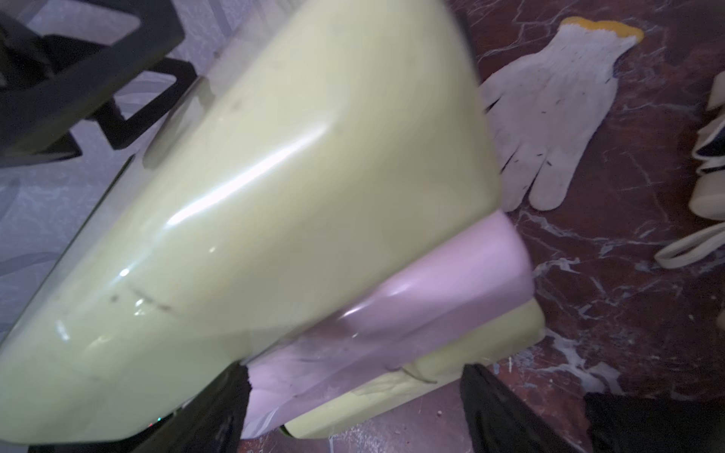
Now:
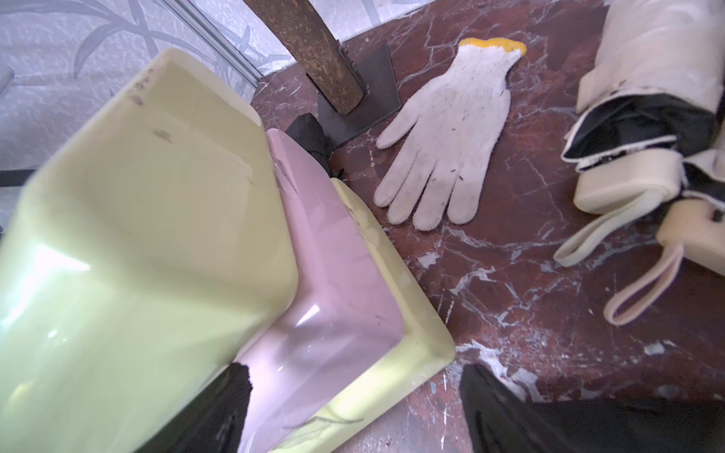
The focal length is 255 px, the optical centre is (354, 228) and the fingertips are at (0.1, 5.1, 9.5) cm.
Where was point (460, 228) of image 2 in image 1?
[541, 214]
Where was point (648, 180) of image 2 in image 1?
out of view
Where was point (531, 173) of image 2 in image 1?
[633, 169]
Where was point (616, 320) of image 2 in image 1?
out of view
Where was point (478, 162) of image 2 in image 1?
[571, 149]
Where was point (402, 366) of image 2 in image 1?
[492, 337]
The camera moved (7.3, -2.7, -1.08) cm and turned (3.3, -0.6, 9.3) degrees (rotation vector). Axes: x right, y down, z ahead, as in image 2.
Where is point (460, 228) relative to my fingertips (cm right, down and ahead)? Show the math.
Match in image 1: (541, 214)
Lens distortion: small
Corrected for the turn = (541, 214) rotated by (-3.3, 0.6, -9.3) degrees = (541, 198)
Parallax in x = 541 − 460 = 81 px
Pixels from centre = 541 − 354 = 187 px
Depth = (focal length × move right − pixels from centre × move ahead) / parallax = (255 × 7.3 − 187 × (-1.08)) / 81 = (1861.5 − (-201.96)) / 81 = 2063.46 / 81 = 25.5 cm
Right of the camera = (x − centre x) × depth / focal length = (460 − 354) × 25.5 / 255 = 10.6 cm
Down from the camera = (y − centre y) × depth / focal length = (228 − 228) × 25.5 / 255 = 0.0 cm
From the fingertips = (right, down, depth) − fingertips = (10.6, 0.0, 25.5) − (0.1, 5.1, 9.5) = (10.5, -5.1, 16.0) cm
If I closed now, would that point be between the fingertips? no
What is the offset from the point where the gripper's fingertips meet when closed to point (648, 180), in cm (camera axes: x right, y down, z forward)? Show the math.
Match in image 1: out of view, so can't triangulate
Estimated depth ≈ 15.3 cm
Right of the camera ≈ 17.7 cm
Down from the camera ≈ -2.7 cm
From the fingertips = (right, down, depth) − fingertips = (17.7, -2.7, 15.3) − (0.1, 5.1, 9.5) = (17.6, -7.8, 5.8) cm
If I closed now, would that point be between the fingertips? no
